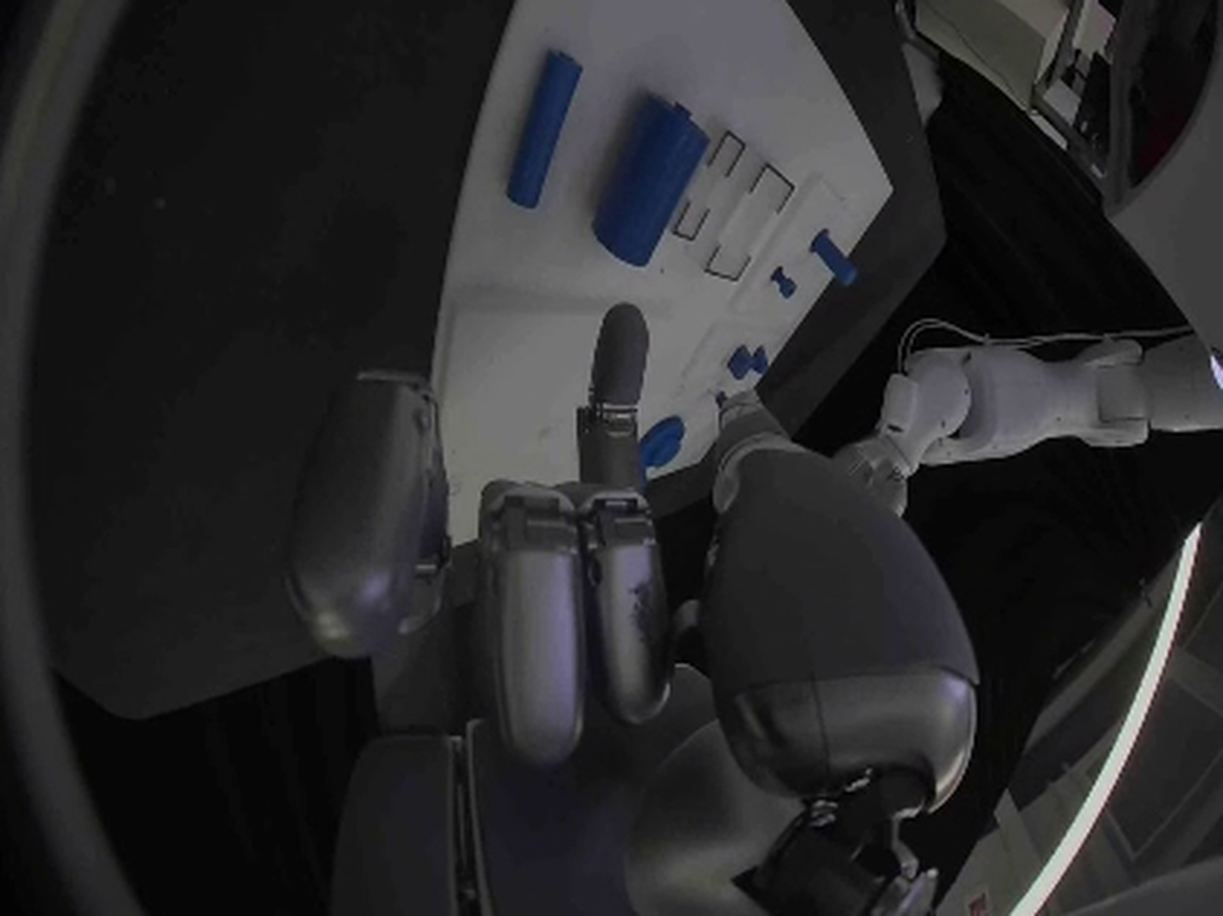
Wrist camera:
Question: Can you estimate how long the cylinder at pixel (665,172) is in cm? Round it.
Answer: 6 cm, roughly.

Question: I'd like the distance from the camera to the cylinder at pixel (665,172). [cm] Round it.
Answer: Roughly 15 cm from the viewpoint.

